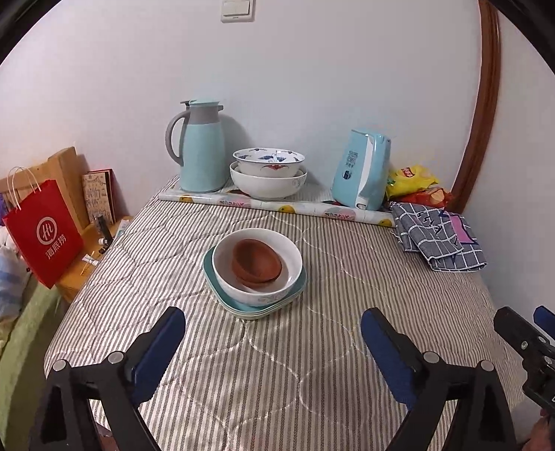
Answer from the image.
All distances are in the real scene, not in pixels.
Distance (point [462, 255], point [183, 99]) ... 87.7 cm
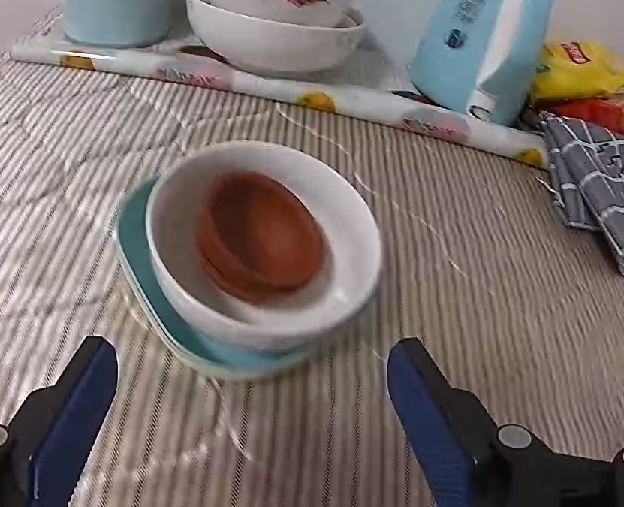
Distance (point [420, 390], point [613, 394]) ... 32.8 cm
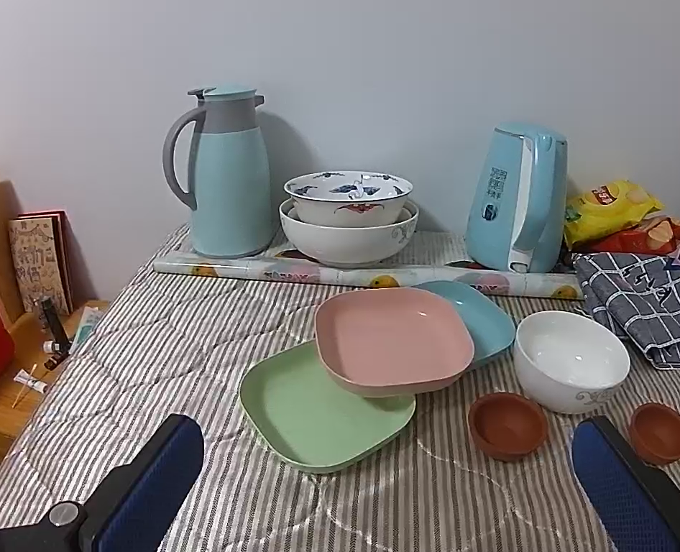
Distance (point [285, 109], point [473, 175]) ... 32.3 cm
